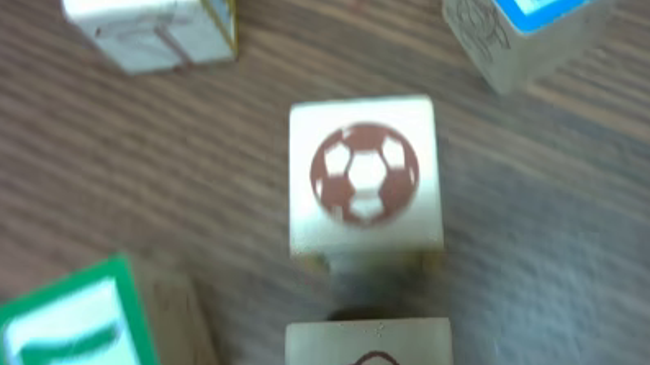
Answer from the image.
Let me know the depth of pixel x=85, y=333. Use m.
Close to 0.103m.
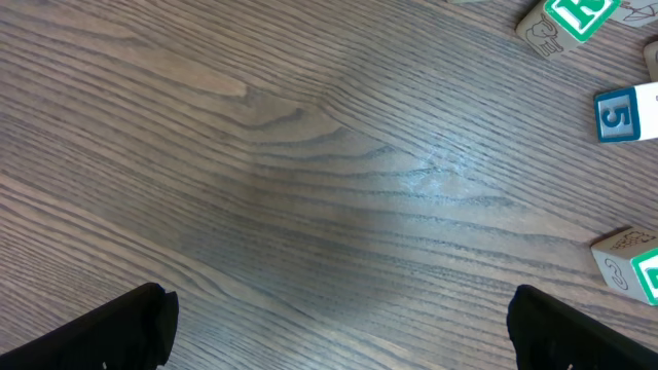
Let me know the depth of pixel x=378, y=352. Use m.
Close to 0.224m.
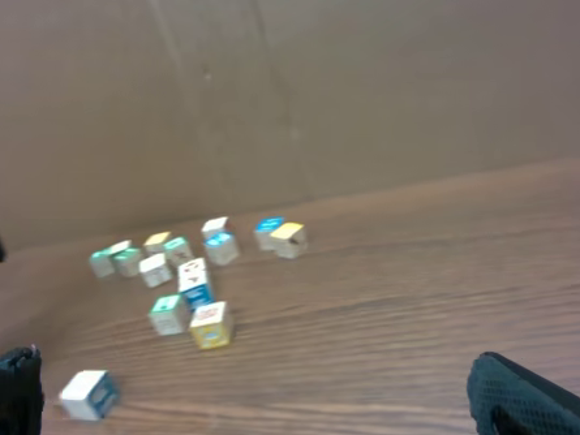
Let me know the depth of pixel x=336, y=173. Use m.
Close to 0.628m.
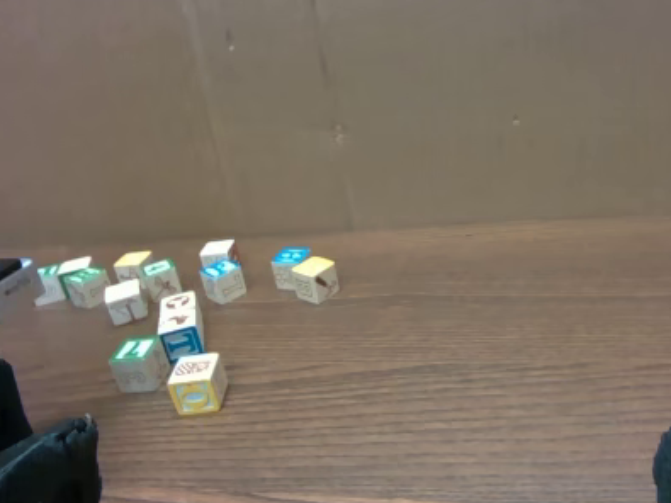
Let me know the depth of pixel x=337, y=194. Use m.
Close to 0.644m.
